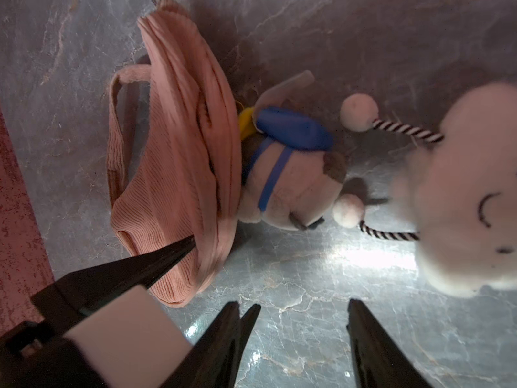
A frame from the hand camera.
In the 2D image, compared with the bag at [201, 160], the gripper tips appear lower.
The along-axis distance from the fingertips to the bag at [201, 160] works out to 6.9 cm.
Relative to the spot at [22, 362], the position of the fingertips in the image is higher.
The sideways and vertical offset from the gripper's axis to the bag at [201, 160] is 5.8 cm to the left and 4.1 cm up.
